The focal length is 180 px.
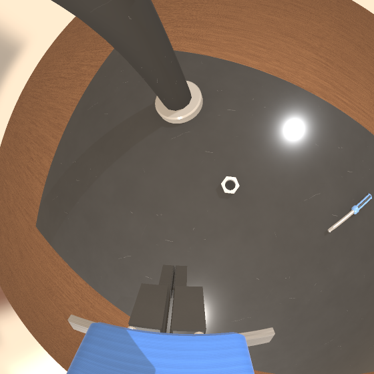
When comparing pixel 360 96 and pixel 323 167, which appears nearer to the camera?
pixel 323 167

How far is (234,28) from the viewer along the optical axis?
1.24m

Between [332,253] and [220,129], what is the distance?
313 mm

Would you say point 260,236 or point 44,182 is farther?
point 44,182

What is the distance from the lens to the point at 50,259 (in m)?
1.54

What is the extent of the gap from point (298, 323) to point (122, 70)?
27.66 inches

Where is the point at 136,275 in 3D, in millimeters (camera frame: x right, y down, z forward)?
(-102, 177, 311)

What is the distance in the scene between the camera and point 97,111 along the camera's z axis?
365 millimetres

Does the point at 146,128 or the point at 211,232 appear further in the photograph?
the point at 146,128

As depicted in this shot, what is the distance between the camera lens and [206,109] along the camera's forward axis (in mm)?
304

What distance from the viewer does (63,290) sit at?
1.48 metres

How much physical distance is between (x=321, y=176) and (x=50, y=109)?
9.115 feet

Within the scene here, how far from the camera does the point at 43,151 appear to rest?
66.16 inches

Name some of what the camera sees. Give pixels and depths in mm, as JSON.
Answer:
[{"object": "nut", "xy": [233, 180], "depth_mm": 271}, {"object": "screwdriver", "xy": [353, 210], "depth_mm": 217}]

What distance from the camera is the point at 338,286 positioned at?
0.714 feet

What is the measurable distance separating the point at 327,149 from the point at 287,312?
1.038 feet

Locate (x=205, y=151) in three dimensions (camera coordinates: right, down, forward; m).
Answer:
(0.032, -0.060, 0.298)

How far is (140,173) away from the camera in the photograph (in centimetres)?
32.3
